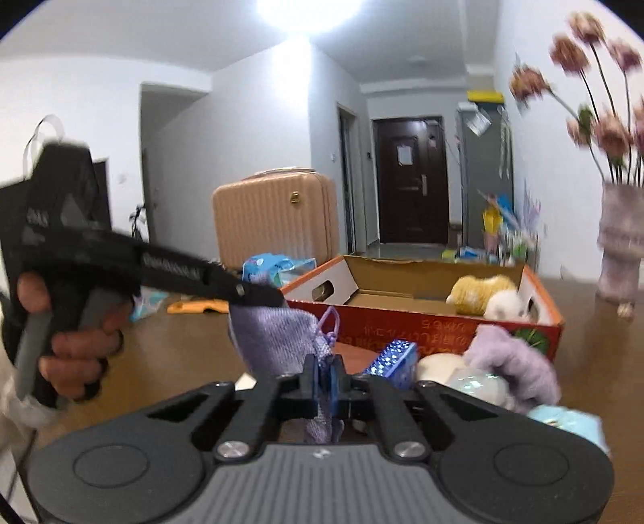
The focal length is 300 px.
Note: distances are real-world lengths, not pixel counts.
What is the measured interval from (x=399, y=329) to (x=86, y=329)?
0.273 meters

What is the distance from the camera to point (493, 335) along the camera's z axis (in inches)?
8.87

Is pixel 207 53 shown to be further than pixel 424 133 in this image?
No

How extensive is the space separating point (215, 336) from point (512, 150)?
3080mm

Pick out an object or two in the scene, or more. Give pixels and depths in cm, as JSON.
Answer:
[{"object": "lilac knit pouch", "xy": [277, 339], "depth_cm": 17.3}]

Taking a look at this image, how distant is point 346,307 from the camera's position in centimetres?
31.6

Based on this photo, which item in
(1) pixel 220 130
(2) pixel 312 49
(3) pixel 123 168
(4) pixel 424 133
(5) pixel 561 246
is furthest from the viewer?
(4) pixel 424 133

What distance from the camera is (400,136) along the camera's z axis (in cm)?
426.9

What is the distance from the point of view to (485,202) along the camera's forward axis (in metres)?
2.603

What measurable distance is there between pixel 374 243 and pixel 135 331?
4587 mm

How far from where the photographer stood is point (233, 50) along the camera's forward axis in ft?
7.993

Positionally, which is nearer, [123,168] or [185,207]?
[123,168]

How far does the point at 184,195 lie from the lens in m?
3.586

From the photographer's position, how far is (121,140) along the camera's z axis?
83.93 inches

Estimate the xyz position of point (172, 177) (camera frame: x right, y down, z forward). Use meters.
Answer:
(-2.117, -1.588, 3.600)

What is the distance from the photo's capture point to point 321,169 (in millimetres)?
3015

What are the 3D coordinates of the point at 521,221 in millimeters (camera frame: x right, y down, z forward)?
(1709, -605, 2116)

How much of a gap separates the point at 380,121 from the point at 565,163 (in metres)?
3.928
